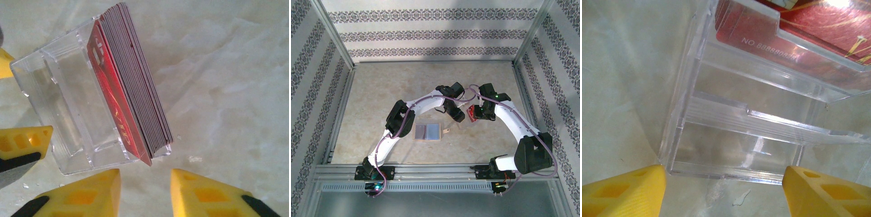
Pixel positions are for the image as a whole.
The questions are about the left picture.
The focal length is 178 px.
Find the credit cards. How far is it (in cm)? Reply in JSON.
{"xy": [135, 86], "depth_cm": 10.0}
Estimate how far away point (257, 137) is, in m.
0.181
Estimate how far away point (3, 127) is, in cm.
20.1
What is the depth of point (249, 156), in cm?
18.7
